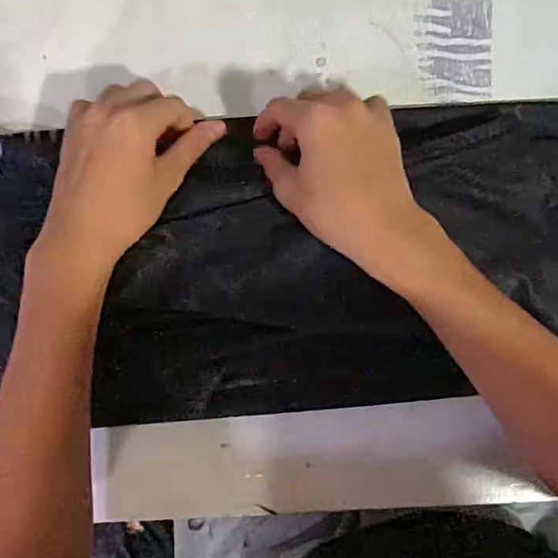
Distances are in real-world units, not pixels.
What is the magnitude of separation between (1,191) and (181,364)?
0.176m

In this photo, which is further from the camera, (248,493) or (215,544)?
(215,544)

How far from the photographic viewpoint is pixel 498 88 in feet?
1.381

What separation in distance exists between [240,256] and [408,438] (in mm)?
178

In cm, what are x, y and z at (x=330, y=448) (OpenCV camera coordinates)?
(3.7, 12.3, 41.4)

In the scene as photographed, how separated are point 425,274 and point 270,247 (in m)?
0.113

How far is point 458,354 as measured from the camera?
349mm

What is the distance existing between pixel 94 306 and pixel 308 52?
24.6 cm

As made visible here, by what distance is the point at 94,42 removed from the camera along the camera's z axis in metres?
0.426

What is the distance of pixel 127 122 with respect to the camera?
346 mm

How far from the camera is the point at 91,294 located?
0.342 metres

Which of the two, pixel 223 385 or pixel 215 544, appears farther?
pixel 215 544

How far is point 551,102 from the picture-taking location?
41.6cm

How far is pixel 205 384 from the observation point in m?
0.399

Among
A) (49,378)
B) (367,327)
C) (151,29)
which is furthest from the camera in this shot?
(151,29)

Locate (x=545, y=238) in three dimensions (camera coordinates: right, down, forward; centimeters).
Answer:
(18.5, -2.8, 38.9)

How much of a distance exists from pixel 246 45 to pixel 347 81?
0.082 meters

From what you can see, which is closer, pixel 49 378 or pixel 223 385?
pixel 49 378

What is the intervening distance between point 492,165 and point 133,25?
0.286 metres

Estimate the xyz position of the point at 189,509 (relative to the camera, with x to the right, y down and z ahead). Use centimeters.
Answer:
(-6.3, 16.2, 40.6)

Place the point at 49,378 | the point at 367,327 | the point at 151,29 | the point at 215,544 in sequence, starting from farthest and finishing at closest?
the point at 215,544 → the point at 151,29 → the point at 367,327 → the point at 49,378

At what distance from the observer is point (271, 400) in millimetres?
398

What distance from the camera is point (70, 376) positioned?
33.1 centimetres
